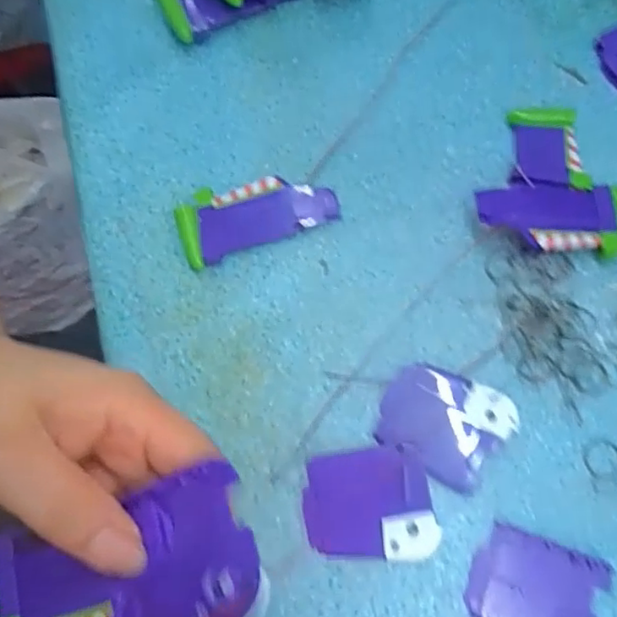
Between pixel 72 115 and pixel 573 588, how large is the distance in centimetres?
38.3

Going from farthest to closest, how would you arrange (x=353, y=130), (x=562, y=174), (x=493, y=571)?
(x=353, y=130)
(x=562, y=174)
(x=493, y=571)

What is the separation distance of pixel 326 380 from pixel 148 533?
0.127m

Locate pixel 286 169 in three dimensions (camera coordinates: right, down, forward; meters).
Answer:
(-0.013, -0.084, 0.361)

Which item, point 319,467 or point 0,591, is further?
point 319,467

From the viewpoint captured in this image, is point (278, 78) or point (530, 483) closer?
point (530, 483)

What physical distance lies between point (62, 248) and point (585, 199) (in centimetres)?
65.9

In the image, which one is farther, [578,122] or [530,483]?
[578,122]

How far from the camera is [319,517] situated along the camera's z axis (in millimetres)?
296

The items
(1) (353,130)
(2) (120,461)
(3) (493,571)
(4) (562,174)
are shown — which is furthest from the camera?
(1) (353,130)

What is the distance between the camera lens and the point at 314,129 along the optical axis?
0.367 m

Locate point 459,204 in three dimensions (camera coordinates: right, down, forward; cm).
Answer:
(8.8, -6.1, 34.1)

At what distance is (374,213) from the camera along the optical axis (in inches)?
13.68

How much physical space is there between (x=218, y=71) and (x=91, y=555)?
0.296m

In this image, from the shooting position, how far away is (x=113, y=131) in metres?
0.381

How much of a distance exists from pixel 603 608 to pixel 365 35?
0.352 meters

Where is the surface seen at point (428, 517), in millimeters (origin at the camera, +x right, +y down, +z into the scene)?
(57, 97, 282)

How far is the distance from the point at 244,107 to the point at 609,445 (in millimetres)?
284

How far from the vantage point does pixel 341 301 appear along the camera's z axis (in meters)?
0.330

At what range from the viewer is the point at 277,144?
1.203ft

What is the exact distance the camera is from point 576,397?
30.0 centimetres

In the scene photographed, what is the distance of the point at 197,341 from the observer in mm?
331

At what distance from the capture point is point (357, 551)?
28.9 cm
